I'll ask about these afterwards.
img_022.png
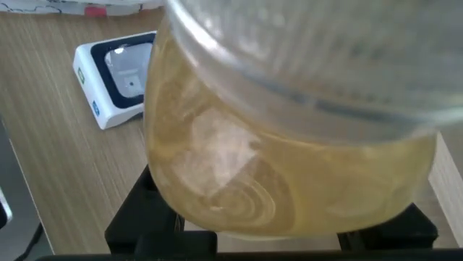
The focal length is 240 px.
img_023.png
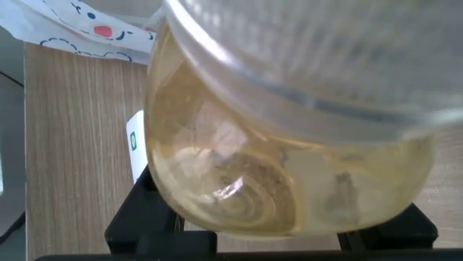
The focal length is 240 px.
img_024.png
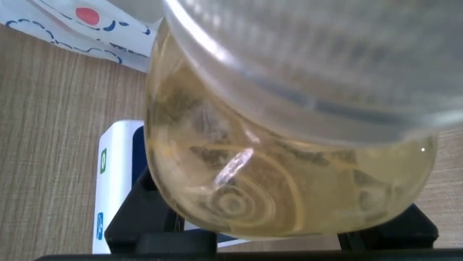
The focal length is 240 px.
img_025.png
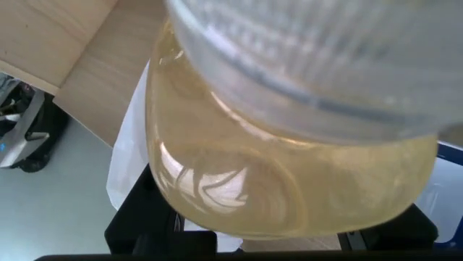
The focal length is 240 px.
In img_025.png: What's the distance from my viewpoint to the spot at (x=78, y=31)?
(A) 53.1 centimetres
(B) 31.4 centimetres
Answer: (A)
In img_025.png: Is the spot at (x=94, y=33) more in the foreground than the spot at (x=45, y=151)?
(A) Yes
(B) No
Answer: (A)
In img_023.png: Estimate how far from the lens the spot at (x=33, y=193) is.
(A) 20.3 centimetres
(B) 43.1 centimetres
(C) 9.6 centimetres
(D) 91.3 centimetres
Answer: (A)
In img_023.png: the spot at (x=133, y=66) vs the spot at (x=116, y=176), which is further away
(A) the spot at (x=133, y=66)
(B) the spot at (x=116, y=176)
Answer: (A)
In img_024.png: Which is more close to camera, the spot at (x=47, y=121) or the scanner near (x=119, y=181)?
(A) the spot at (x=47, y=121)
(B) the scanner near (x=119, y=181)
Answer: (B)
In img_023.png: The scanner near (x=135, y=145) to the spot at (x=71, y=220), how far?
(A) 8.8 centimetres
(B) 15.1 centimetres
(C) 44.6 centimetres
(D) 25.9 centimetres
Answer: (A)
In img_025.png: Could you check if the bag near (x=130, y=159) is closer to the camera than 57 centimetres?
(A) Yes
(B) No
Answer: (A)
